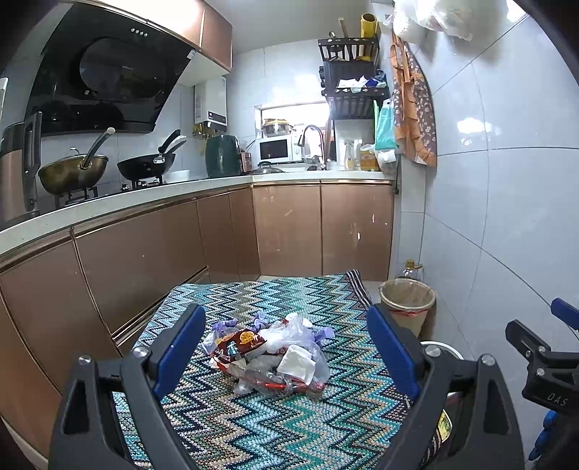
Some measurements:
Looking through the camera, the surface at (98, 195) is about 84.4 cm away.
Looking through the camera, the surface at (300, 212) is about 140.8 cm away.
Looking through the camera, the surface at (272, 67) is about 162.6 cm away.
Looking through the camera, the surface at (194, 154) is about 162.4 cm away.
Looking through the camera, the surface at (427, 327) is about 88.5 cm away.
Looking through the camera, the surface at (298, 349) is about 33.1 cm away.
